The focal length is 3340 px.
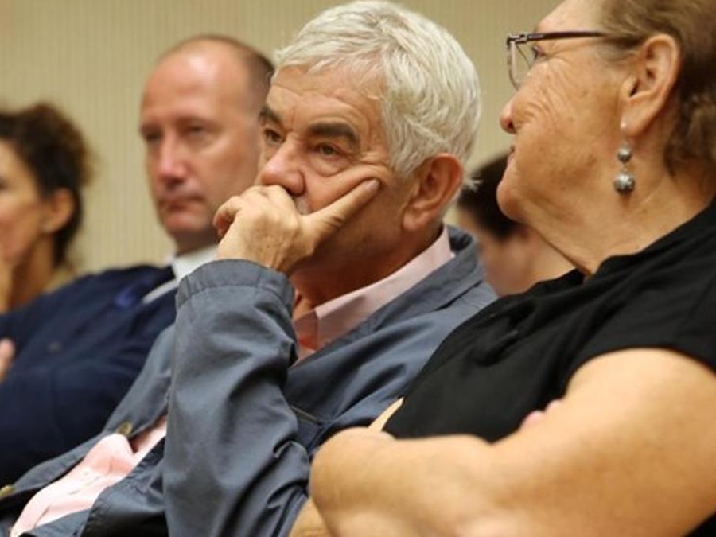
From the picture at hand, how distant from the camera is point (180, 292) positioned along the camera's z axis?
3.75m

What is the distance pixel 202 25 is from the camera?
820 centimetres

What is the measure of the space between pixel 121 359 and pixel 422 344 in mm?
1585

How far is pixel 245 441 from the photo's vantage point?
351cm

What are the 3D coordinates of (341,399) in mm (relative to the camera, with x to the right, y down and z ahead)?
(-19, 150, 3822)

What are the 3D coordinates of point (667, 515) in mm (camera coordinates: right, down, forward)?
(239, 192, 2587)

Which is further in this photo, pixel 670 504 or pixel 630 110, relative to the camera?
pixel 630 110

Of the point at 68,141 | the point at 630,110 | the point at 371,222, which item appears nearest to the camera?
the point at 630,110

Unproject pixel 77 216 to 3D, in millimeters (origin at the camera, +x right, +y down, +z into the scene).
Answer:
(-650, -120, 7749)

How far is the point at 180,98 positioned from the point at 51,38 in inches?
89.4

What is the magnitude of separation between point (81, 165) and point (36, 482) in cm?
354

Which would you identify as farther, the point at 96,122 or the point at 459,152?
the point at 96,122

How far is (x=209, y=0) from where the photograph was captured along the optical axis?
819cm

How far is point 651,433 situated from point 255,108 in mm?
3686

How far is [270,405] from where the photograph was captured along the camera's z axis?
11.7ft

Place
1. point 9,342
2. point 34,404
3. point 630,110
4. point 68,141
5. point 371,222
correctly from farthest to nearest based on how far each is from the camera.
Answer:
point 68,141 → point 9,342 → point 34,404 → point 371,222 → point 630,110

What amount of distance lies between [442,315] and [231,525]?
22.9 inches

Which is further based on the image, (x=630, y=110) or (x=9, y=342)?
(x=9, y=342)

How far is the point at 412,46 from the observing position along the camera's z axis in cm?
412

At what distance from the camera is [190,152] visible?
6.12m

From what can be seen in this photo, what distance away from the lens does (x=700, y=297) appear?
2.68 meters

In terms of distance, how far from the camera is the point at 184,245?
6123 mm

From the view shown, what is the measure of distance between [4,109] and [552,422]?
17.6ft
